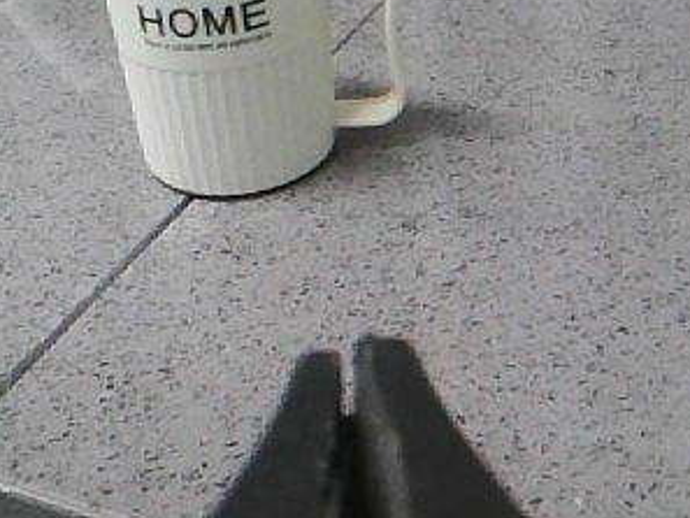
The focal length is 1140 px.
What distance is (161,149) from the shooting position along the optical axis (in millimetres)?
418

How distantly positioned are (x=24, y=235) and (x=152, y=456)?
0.128m

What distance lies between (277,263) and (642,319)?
0.394 feet

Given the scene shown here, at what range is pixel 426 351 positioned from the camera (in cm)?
34.8

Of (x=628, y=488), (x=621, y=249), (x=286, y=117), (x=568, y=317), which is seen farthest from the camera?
(x=286, y=117)

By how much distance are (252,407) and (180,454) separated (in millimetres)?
25

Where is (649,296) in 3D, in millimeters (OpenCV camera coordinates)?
(94, 11, 359)

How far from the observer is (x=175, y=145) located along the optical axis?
1.349ft

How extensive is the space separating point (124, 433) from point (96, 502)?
0.025 m

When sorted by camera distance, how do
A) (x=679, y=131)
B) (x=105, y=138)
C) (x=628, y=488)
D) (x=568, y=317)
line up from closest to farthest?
(x=628, y=488)
(x=568, y=317)
(x=679, y=131)
(x=105, y=138)

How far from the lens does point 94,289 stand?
38.8cm

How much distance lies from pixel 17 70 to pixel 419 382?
460mm

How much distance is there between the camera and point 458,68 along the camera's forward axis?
49.0 centimetres

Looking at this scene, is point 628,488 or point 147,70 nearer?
point 628,488

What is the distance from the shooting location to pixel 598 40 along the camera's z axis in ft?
1.635

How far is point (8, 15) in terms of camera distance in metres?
0.578

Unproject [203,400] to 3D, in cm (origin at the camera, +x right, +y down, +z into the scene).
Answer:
(-4.1, 4.1, 34.0)

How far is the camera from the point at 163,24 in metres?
0.377

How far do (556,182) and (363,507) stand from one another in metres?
0.330

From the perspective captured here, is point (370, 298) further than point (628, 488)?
Yes

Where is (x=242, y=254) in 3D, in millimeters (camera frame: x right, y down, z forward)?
(-35, -2, 396)

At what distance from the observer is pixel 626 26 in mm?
506

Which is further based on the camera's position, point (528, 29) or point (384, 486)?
point (528, 29)
